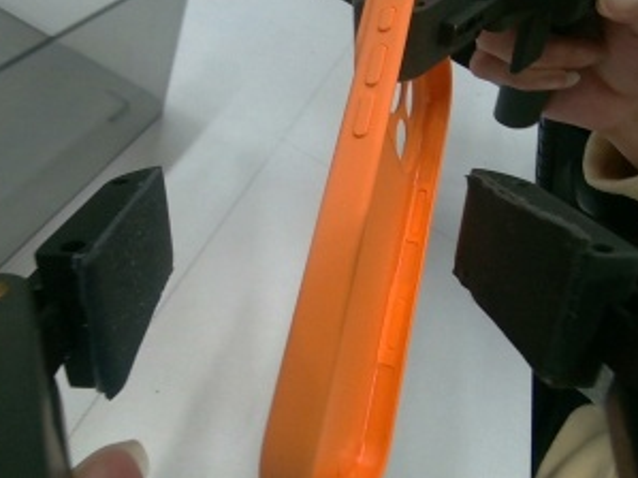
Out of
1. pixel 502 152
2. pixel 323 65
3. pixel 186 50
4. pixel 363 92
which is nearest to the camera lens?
pixel 363 92

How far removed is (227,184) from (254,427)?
5.43 inches

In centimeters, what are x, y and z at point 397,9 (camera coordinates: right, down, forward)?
(2.1, -6.1, 12.4)

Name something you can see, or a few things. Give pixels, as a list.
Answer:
- phone case [365, 265]

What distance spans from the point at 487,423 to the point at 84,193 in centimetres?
24.2

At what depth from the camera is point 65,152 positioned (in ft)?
0.628

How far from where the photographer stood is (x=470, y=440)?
23.9 cm

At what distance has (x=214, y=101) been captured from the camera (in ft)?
1.018

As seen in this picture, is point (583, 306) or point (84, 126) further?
point (84, 126)

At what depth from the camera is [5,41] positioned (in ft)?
0.866

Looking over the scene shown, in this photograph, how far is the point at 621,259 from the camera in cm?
7.0

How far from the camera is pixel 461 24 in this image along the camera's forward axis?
149 mm

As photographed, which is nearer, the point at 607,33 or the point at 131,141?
the point at 607,33

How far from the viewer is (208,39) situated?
1.144 ft

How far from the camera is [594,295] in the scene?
7.1 cm

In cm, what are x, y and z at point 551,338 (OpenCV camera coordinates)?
(3.5, 1.5, 7.3)

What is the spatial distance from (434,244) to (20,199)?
0.242 m

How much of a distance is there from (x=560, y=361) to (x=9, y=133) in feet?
0.551
